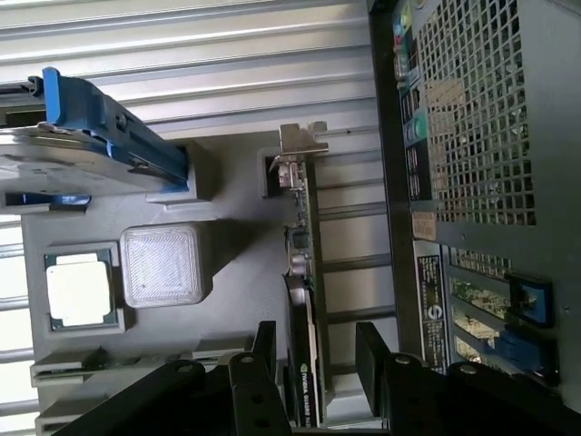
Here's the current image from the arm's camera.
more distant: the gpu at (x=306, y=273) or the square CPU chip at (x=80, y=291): square CPU chip
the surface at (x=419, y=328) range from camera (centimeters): 25.3
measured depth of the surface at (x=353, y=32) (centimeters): 26.6
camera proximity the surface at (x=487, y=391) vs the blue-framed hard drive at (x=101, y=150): surface at (x=487, y=391)
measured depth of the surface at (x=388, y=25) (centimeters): 24.6
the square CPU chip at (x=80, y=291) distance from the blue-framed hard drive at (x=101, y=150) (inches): 6.1
